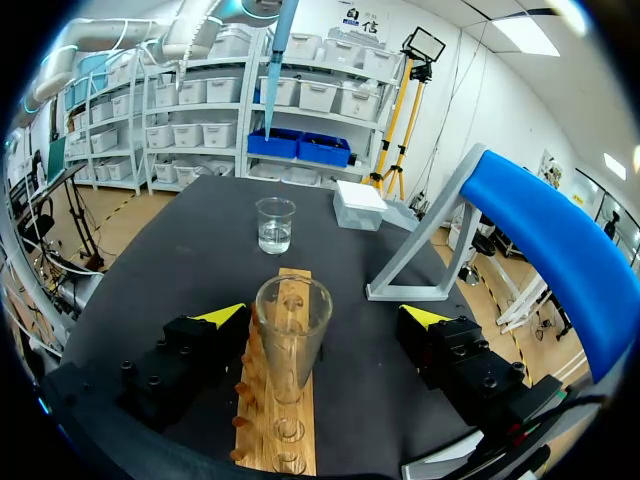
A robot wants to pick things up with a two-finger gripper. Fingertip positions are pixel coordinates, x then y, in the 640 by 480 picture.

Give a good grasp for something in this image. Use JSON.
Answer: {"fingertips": [[249, 219], [299, 222]]}

